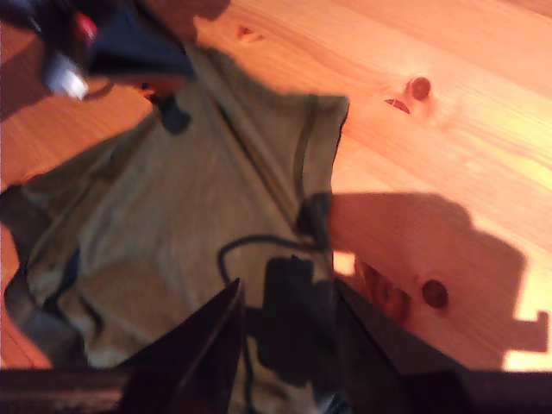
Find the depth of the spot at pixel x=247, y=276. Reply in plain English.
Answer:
Estimated at 25.0 cm.
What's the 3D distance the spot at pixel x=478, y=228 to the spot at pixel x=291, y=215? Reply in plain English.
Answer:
Around 11.0 cm.
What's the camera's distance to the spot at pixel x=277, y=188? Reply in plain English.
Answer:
About 26.3 cm from the camera.
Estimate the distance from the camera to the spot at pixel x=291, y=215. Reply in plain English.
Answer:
25.4 cm, roughly.
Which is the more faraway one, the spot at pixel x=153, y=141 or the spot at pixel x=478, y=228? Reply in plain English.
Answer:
the spot at pixel x=153, y=141
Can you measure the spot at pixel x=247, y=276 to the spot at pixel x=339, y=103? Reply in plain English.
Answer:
Best guess: 13.3 cm.
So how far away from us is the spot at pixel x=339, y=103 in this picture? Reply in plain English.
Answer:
Roughly 27.1 cm.
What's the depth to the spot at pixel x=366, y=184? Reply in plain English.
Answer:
Around 25.2 cm.
